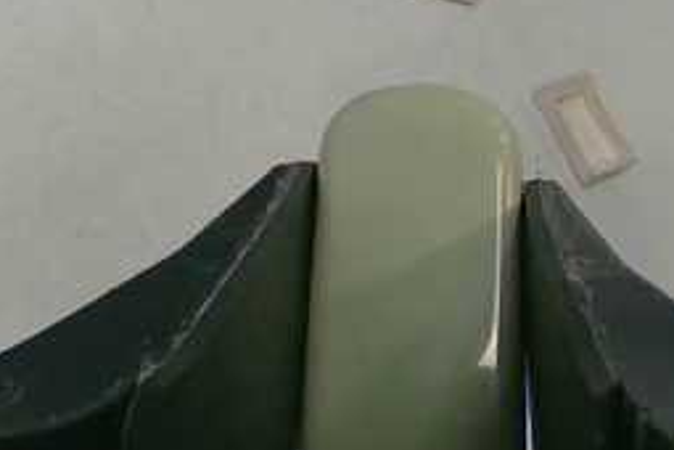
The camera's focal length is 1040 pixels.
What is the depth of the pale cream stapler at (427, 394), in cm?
12.9
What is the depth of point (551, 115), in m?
0.521
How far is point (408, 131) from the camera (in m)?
0.137
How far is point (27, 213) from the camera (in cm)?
38.7
